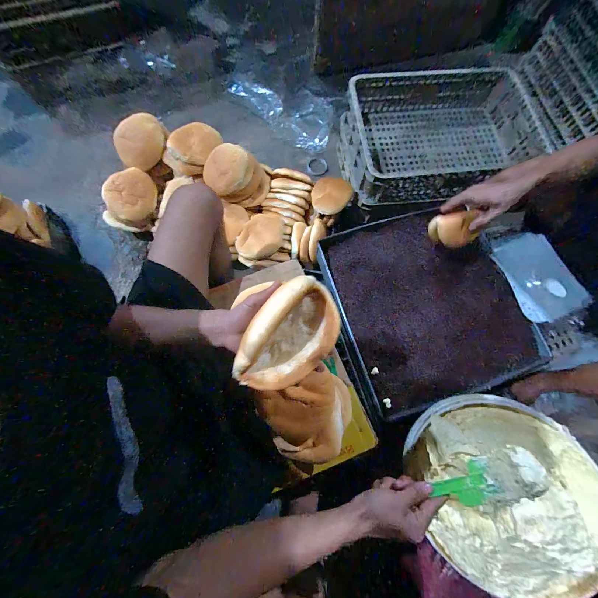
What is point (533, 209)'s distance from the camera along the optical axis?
0.744 meters

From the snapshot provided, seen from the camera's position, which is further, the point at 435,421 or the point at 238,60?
the point at 238,60

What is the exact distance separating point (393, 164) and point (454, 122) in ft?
1.044

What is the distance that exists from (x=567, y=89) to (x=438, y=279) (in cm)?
111.7

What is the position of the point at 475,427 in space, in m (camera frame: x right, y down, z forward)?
(0.338, 0.246, 0.507)

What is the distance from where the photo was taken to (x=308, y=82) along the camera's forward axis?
1186 millimetres

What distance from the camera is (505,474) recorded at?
339 millimetres

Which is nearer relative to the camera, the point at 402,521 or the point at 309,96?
the point at 402,521

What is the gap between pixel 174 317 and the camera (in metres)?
0.391

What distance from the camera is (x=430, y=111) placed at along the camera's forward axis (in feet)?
3.564

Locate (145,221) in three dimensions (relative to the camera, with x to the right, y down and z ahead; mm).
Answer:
(-547, -278, 944)

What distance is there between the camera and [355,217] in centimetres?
108.0

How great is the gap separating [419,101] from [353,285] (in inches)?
35.71

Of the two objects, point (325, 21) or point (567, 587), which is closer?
point (567, 587)

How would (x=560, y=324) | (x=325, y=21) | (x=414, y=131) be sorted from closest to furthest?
(x=560, y=324), (x=325, y=21), (x=414, y=131)

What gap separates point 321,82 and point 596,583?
5.373 ft

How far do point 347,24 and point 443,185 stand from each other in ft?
2.144

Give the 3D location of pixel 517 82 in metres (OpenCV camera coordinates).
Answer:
(0.891, -0.882, 1.079)

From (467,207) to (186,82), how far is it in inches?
61.05

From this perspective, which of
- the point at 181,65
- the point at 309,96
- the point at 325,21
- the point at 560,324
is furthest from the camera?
the point at 181,65

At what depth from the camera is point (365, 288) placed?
693 mm

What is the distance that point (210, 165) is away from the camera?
0.915 meters

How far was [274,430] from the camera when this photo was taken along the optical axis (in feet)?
1.633
